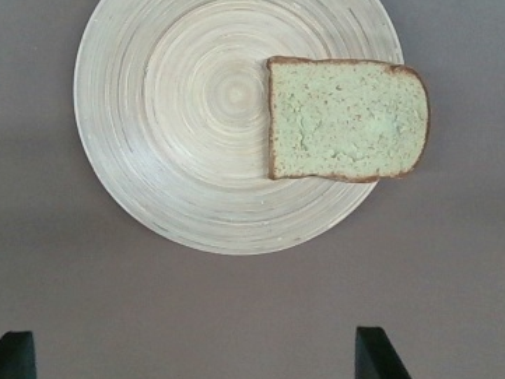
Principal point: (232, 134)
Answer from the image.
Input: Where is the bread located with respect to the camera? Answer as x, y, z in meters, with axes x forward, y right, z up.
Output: (0.486, 0.106, 0.015)
